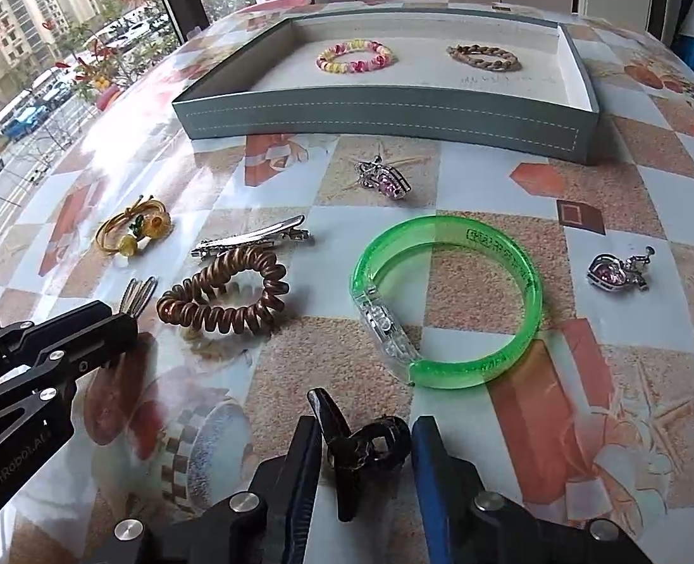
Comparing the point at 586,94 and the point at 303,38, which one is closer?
the point at 586,94

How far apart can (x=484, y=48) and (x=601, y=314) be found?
27.2 centimetres

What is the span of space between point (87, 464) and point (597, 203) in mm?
284

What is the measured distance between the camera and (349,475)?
0.357ft

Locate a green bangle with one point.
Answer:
(448, 305)

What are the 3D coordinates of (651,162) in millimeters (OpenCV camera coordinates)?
(196, -86, 188)

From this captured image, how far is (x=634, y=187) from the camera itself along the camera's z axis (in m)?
0.18

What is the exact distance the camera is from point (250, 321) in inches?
6.14

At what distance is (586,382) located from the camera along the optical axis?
12.1cm

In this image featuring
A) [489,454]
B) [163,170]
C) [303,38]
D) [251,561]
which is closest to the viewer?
[251,561]

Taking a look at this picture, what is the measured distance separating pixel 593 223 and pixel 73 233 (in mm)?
341

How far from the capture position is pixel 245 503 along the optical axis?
0.07 m

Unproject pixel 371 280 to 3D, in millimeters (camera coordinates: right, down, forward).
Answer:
(10, -1, 151)

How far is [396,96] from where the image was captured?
20.4 cm

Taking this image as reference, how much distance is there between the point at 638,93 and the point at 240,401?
1.262ft

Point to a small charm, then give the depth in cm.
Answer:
[619,270], 14.0 cm

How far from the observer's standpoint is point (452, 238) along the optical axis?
166 millimetres

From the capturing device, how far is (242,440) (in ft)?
0.44

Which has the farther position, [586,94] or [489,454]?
[586,94]
